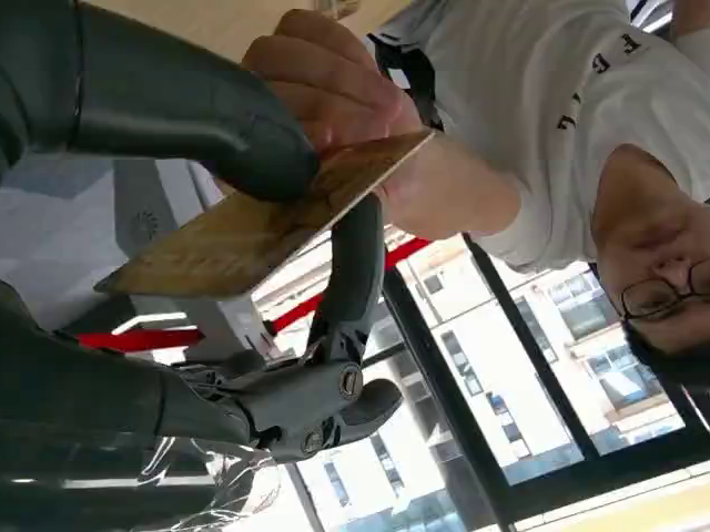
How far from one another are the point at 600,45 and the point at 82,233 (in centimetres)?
201.0

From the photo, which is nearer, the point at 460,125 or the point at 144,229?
the point at 460,125

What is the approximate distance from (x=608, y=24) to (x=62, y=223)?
76.13 inches

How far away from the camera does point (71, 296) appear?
250.4 centimetres

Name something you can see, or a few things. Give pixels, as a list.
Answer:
- tan card [253,232]

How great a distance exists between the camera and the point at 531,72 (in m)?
0.77

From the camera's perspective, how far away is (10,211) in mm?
1624

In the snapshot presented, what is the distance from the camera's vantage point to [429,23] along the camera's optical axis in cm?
86.7

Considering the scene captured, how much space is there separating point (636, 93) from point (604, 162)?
106 mm

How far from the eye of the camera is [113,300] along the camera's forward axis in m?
2.79

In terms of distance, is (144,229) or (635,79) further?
(144,229)

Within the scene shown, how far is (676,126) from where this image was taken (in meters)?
0.73

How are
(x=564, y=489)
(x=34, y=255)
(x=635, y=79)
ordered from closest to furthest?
(x=635, y=79)
(x=34, y=255)
(x=564, y=489)

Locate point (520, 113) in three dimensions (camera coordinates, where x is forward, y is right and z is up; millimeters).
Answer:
(785, 260, 242)

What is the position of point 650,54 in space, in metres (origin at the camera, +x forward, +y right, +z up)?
(0.743, 0.433, 0.311)

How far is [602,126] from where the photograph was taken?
737 millimetres

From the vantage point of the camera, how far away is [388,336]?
3303mm

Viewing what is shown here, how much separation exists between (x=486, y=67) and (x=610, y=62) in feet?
0.59
